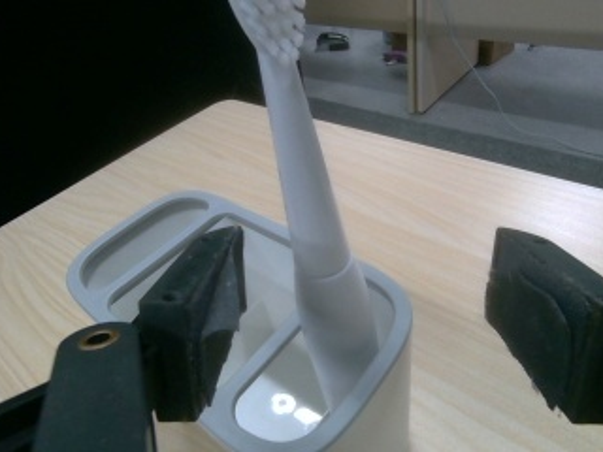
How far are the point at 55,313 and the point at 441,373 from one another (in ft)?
0.948

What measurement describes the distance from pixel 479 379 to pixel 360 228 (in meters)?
0.148

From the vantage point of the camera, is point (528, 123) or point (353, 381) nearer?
point (353, 381)

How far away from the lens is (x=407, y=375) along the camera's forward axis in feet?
0.504

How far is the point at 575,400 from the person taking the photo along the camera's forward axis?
68mm

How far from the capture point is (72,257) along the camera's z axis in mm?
377

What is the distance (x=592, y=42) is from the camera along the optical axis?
4.073ft

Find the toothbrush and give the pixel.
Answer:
[308, 189]

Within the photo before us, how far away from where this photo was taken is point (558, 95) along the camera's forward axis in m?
1.749

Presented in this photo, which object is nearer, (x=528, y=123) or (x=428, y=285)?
(x=428, y=285)

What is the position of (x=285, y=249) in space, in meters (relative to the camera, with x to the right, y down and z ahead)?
(-0.007, 0.011, 0.188)

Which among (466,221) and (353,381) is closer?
(353,381)

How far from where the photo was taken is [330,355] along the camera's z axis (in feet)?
0.425

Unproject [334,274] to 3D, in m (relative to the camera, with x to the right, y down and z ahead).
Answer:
(0.010, 0.014, 0.119)

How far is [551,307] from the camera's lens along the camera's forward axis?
0.073 metres

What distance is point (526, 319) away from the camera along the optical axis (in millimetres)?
81

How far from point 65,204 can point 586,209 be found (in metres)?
0.492

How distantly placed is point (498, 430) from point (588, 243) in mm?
160
